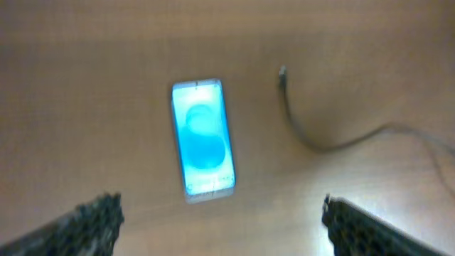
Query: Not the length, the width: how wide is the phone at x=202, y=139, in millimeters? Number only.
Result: 79
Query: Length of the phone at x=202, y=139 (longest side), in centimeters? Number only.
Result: 18.0
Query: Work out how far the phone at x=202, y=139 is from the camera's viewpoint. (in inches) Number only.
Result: 13.6
